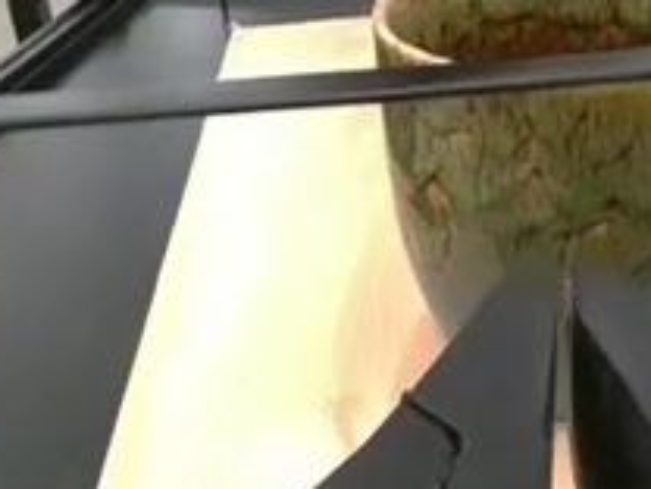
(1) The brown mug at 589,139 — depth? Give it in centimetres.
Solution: approximately 20.7 cm
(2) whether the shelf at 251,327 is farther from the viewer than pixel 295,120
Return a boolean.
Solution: false
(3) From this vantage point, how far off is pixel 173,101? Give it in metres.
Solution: approximately 0.168 m
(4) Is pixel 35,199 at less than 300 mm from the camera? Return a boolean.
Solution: false
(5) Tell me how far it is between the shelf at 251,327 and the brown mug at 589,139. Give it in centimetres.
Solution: approximately 17.1 cm
